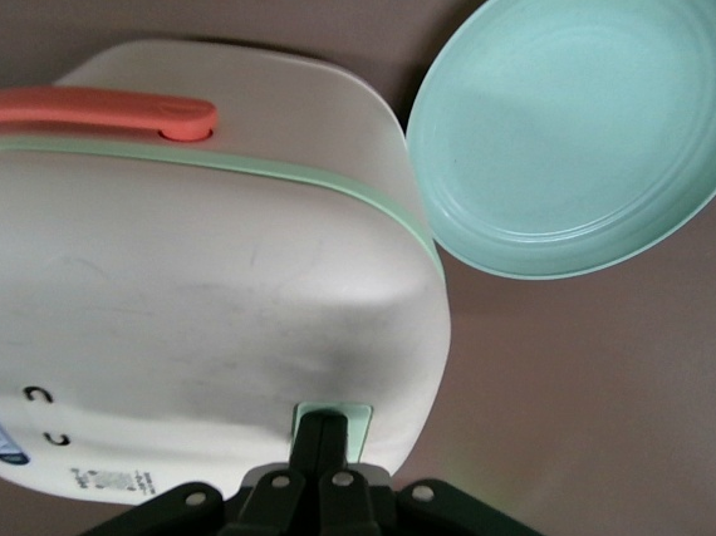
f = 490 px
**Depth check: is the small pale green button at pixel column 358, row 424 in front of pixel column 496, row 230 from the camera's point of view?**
Yes.

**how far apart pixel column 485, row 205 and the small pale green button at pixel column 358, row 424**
19.9cm.

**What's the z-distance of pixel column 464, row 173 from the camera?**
30.3cm.

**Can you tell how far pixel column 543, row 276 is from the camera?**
33.3cm.

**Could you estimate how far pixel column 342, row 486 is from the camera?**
10.6cm.

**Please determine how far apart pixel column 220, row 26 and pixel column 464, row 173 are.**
16.3cm.

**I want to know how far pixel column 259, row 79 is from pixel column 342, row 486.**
16.8cm.

